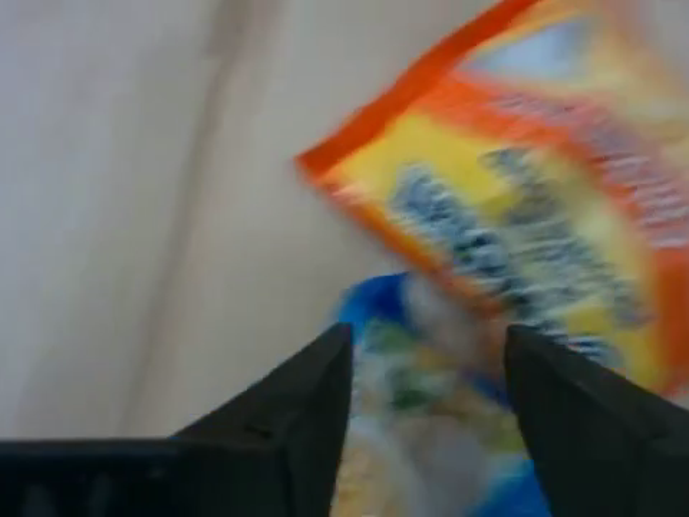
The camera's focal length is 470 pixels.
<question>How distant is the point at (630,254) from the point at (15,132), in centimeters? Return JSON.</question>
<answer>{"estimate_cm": 18.7}</answer>
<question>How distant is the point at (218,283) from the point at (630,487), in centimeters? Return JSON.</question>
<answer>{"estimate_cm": 12.4}</answer>
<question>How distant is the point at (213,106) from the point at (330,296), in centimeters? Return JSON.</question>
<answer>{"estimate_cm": 7.3}</answer>
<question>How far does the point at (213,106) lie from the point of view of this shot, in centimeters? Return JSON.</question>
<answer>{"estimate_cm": 15.7}</answer>
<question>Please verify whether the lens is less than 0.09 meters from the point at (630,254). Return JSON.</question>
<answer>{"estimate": false}</answer>
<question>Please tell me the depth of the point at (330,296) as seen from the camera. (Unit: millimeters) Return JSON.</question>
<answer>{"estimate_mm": 152}</answer>
